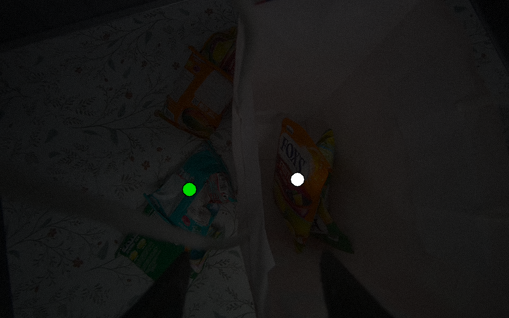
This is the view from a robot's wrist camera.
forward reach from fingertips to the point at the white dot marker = 5.0 inches
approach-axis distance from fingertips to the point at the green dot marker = 7.6 inches
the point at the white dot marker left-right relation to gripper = Right
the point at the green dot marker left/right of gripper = Left
